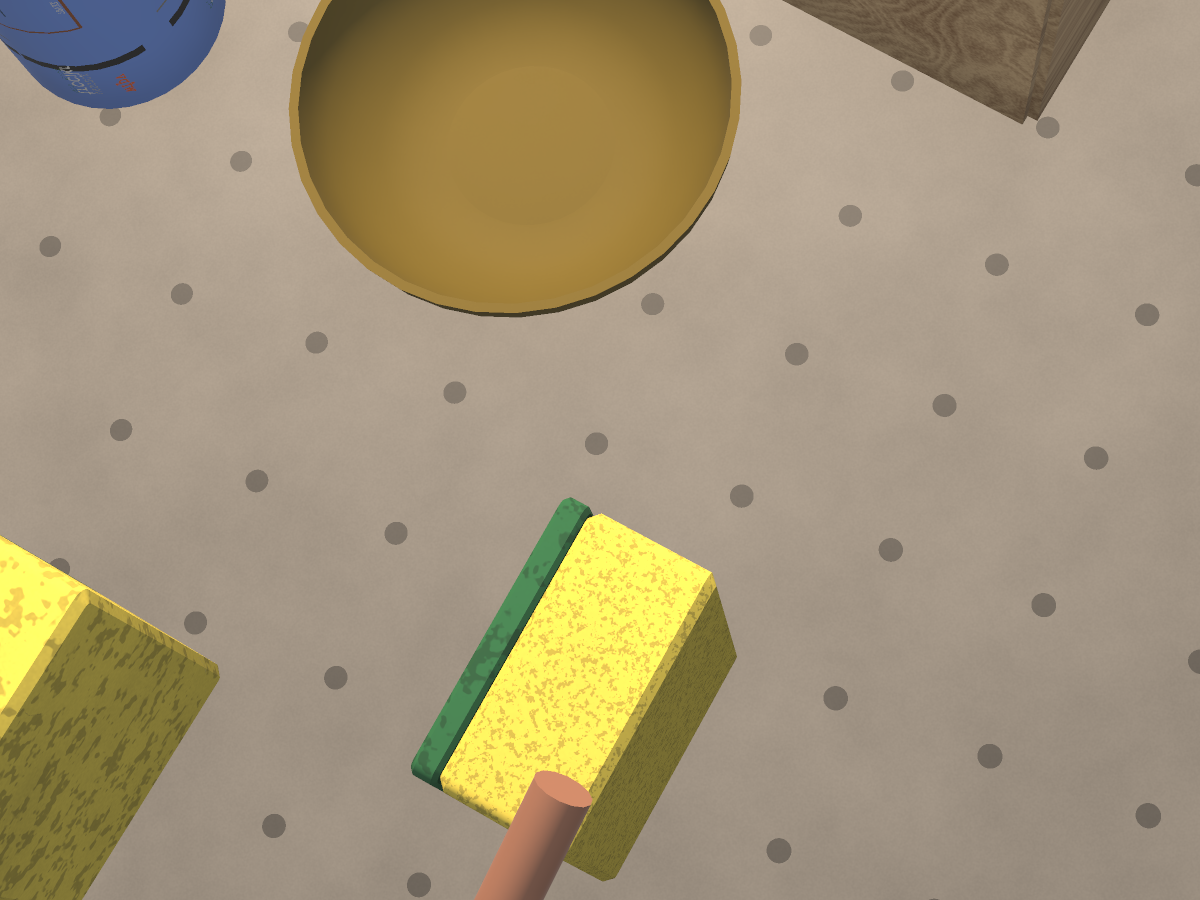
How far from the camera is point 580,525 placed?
0.438m

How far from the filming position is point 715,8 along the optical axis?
693 mm

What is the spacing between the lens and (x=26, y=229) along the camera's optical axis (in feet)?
2.459

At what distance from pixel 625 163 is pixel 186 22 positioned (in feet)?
0.490

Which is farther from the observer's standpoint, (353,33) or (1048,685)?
(353,33)

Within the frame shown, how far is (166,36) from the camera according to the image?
28.42 inches

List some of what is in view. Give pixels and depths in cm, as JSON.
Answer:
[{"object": "sponge", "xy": [585, 683], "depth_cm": 43.0}]

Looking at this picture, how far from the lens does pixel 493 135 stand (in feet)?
2.414

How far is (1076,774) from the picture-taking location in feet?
2.203

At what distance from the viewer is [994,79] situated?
27.62 inches

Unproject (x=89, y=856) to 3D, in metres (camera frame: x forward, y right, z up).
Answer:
(0.498, -0.113, -0.090)

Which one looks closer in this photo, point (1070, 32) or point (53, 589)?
point (53, 589)

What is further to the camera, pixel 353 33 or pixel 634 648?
pixel 353 33

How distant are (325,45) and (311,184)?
0.168 feet

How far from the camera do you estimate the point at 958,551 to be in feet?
2.267

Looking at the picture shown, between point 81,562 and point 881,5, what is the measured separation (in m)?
0.309

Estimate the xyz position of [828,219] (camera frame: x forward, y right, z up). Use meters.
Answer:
(0.721, 0.073, 0.074)

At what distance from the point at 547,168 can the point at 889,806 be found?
0.760 ft
